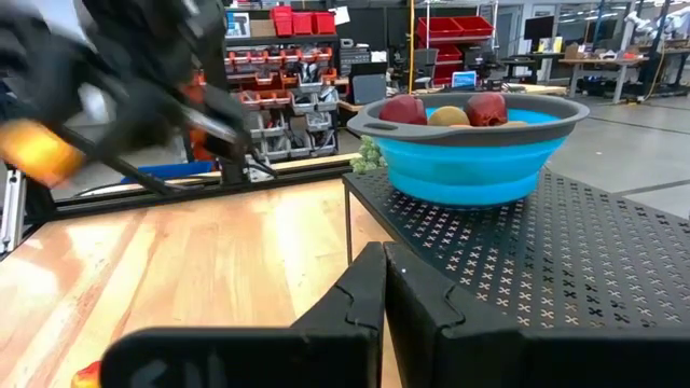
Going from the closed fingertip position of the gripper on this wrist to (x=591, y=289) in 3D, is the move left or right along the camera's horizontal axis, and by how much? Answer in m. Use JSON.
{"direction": "right", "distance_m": 0.135}

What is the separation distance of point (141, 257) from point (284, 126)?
1912 mm

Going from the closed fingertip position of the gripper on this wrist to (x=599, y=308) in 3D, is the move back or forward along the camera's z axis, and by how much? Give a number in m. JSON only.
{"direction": "forward", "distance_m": 0.081}

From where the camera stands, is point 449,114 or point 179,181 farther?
point 179,181

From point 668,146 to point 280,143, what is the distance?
3.967 meters

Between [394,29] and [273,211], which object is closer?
[273,211]

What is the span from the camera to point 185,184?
0.764 meters

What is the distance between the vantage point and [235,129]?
0.860 ft

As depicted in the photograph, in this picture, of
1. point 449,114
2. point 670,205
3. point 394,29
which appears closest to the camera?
point 449,114

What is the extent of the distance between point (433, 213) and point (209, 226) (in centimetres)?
44.0

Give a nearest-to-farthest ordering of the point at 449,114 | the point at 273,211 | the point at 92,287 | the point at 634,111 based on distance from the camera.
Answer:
the point at 449,114 < the point at 92,287 < the point at 273,211 < the point at 634,111

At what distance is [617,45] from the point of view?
4.897 metres

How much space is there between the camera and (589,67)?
17.105ft

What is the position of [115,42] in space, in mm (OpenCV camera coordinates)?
(-159, -106, 239)

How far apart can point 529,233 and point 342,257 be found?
0.925 feet

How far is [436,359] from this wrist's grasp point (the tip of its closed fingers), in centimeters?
5.2

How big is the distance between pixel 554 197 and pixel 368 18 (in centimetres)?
461.8

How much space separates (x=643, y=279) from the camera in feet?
0.693

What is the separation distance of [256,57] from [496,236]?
7.375 feet

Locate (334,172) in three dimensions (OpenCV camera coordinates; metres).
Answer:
(-0.027, -0.053, 0.809)

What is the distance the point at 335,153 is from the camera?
252.7 cm

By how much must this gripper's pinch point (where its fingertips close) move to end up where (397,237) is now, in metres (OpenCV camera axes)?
(0.031, 0.016, 0.175)

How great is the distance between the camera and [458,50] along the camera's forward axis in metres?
4.430

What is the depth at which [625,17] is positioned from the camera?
4.774 metres

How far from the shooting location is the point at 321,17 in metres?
2.180

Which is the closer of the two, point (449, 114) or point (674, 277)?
point (674, 277)

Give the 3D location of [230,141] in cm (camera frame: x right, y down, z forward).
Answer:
(-9.0, -4.2, 27.1)
